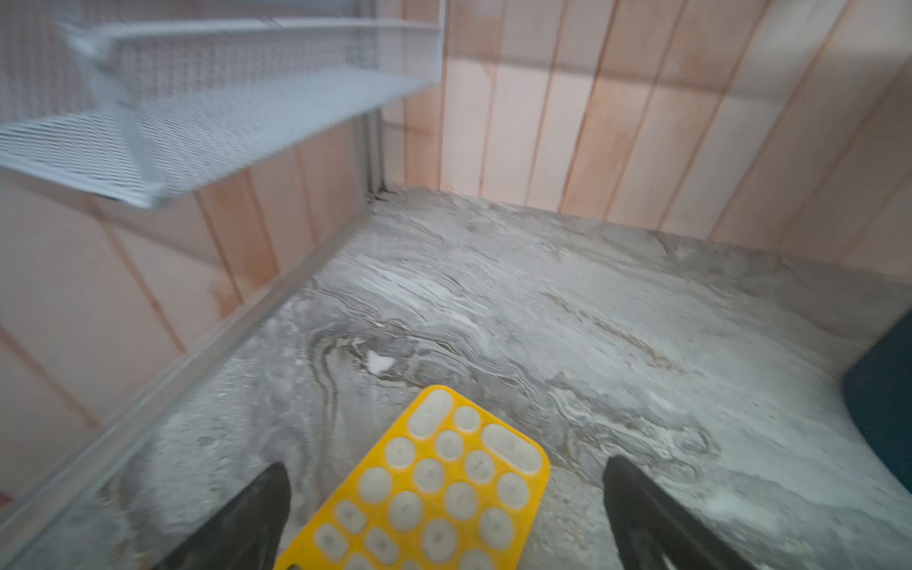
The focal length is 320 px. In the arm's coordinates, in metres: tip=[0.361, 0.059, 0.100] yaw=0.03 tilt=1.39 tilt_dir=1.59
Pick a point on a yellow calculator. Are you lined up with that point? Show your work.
Yellow calculator: at (435, 503)
Spot straight below the gripper: (436, 565)
Error right in the image ≈ 0.000 m
Error up in the image ≈ 0.023 m
Image right, in the arm's axes = (cos(yaw), sin(yaw)) = (cos(0.03), sin(0.03)) = (1.000, 0.030)
Image up, in the arm's axes = (-sin(yaw), cos(yaw)) = (-0.030, 1.000)
Move = error right × image right + error up × image up = 0.000 × (1.000, 0.030) + 0.023 × (-0.030, 1.000) = (-0.001, 0.023) m
Goal = tip + move = (0.361, 0.059) + (-0.001, 0.023) = (0.360, 0.082) m
Distance to move = √((-0.001)² + 0.023²) = 0.023 m
Lined up (within 0.02 m)? 0.023 ≥ 0.02, so no
